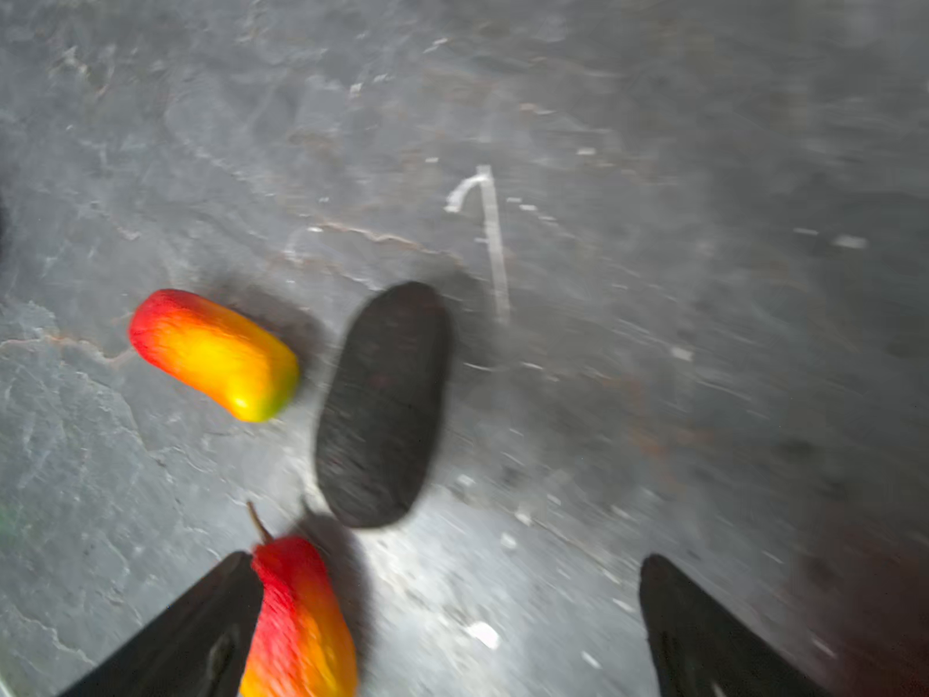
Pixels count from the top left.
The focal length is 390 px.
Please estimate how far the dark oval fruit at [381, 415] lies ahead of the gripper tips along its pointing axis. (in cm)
5.3
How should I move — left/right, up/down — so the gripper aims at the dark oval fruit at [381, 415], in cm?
left by 2.5 and up by 0.4
